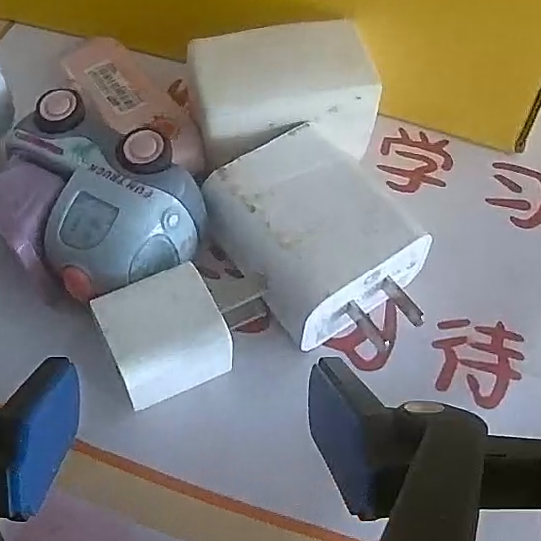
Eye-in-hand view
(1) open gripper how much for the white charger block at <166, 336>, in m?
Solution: 0.028 m or so.
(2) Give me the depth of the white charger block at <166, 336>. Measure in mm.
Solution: 176 mm or so.
